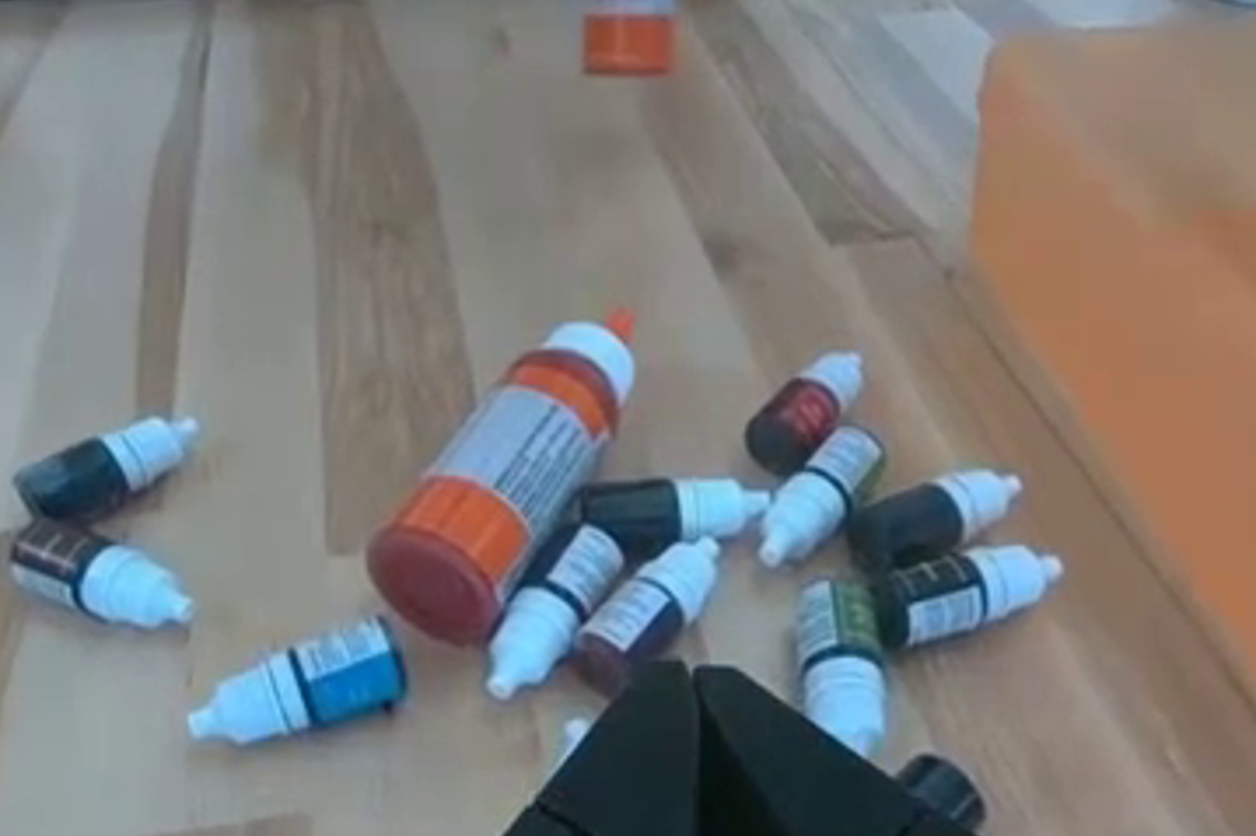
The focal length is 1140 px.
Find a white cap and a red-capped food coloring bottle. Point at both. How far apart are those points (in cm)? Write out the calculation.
White cap: pixel (844, 683), depth ≈ 24.9 cm
Red-capped food coloring bottle: pixel (449, 554), depth ≈ 26.0 cm
Difference across the image ≈ 9.2 cm
Depth difference = 26.0 − 24.9 = 1.1 cm
Total distance = √(difference across the image² + depth difference²) = √(9.2² + 1.1²) = 9.3 cm
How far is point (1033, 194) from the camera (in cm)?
34.3
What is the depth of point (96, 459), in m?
0.300
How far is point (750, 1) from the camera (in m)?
0.551
